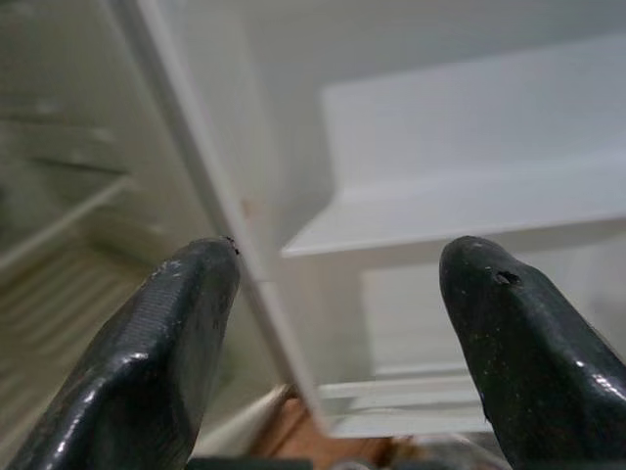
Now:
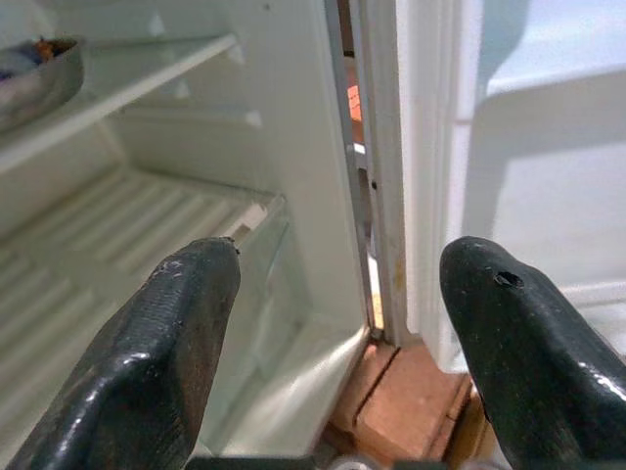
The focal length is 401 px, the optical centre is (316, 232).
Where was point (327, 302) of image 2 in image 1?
[245, 362]
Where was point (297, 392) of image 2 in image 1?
[214, 442]
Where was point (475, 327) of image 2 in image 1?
on the gripper
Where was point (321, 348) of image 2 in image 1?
[242, 401]
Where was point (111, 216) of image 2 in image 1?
[51, 296]
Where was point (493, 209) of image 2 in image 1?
[356, 306]
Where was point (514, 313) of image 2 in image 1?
on the gripper
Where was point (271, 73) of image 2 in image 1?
[163, 201]
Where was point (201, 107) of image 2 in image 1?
[121, 212]
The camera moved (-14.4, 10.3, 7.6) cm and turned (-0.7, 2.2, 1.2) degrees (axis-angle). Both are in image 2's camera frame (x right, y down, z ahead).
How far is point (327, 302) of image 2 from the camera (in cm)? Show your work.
In image 1: (245, 362)
Lens distortion: small
Without the rotation = (245, 362) rotated by (0.7, -2.2, -1.2) degrees = (232, 359)
Shift in x = 232 - 327 = -95 px
Pixels from centre = 232 - 316 = -84 px
Depth = (focal length * move right - pixels from centre * move ahead) / shift = (401 * (-14.4) - (-84) * 7.6) / (-95) = (-5774.4 - (-638.4)) / (-95) = -5136 / (-95) = 54.1 cm
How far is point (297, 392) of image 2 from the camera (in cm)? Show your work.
In image 1: (214, 442)
Lens distortion: small
Without the rotation = (214, 442) rotated by (0.7, -2.2, -1.2) degrees = (203, 440)
Shift in x = 203 - 297 = -94 px
Pixels from centre = 203 - 316 = -113 px
Depth = (focal length * move right - pixels from centre * move ahead) / shift = (401 * (-14.4) - (-113) * 7.6) / (-94) = (-5774.4 - (-858.8)) / (-94) = -4915.6 / (-94) = 52.3 cm
